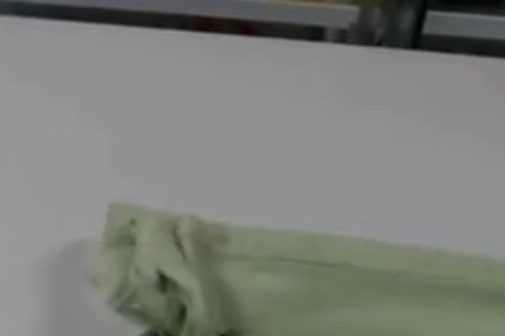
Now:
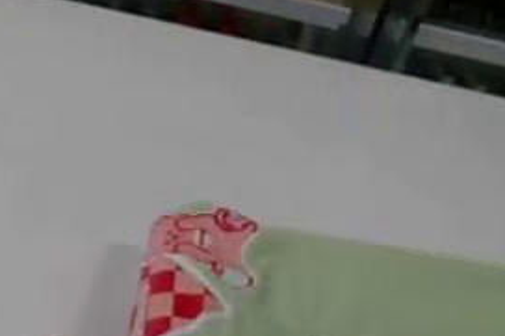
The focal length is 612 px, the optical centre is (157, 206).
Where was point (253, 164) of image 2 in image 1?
[215, 132]
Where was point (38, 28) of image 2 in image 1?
[34, 47]
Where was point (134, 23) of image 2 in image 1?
[123, 34]
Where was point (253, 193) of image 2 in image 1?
[210, 153]
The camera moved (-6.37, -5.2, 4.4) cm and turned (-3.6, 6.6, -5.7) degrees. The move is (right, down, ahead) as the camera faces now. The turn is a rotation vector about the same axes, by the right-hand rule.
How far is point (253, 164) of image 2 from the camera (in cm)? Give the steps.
Match in image 1: (215, 132)
Lens distortion: small
Without the rotation = (215, 132) rotated by (3.6, -6.6, 5.7) degrees = (154, 96)
Disparity in x = 154 - 253 = -99 px
Pixels from centre = 154 - 157 = -3 px
Depth = (focal length · move right - pixels from centre · move ahead) / disparity = (612 · (-6.37) - (-3) · 4.4) / (-99) = (-3898.44 - (-13.2)) / (-99) = -3885.24 / (-99) = 39.2 cm
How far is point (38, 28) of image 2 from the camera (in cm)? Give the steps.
Match in image 1: (34, 47)
Lens distortion: small
Without the rotation = (34, 47) rotated by (3.6, -6.6, 5.7) degrees = (-25, -16)
Disparity in x = -25 - 38 = -63 px
Pixels from centre = -25 - 157 = -182 px
Depth = (focal length · move right - pixels from centre · move ahead) / disparity = (612 · (-6.37) - (-182) · 4.4) / (-63) = (-3898.44 - (-800.8)) / (-63) = -3097.64 / (-63) = 49.2 cm
